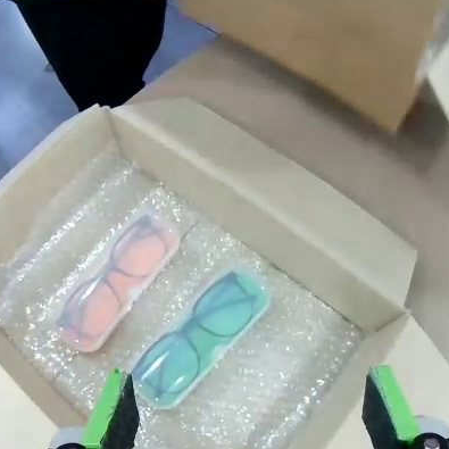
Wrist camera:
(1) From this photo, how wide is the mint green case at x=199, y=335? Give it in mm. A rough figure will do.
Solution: 50 millimetres
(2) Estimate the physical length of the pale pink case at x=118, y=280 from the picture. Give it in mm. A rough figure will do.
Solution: 168 millimetres
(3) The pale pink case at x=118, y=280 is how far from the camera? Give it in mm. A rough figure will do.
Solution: 433 millimetres
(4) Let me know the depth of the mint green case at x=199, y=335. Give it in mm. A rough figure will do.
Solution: 381 millimetres
